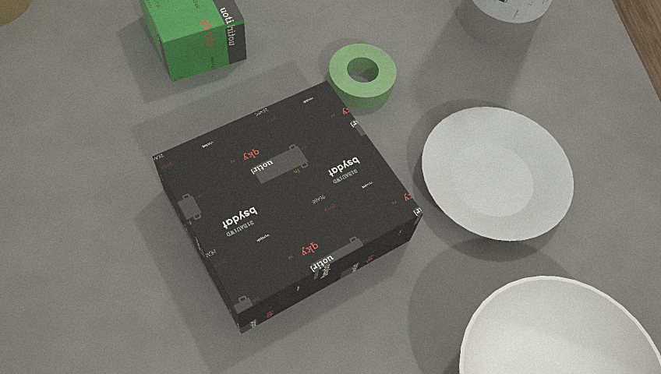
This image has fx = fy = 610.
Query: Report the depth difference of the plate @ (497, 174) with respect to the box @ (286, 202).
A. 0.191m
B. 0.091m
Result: B.
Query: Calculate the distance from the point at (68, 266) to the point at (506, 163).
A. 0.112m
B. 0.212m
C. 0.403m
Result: C.
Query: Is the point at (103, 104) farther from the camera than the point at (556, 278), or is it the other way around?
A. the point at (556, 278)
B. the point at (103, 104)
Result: B.
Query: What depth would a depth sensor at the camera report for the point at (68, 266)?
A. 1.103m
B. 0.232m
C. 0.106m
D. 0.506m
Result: D.
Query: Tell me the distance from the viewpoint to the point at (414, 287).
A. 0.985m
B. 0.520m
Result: B.
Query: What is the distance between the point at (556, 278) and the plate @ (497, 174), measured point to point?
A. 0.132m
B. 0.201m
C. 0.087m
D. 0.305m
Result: A.
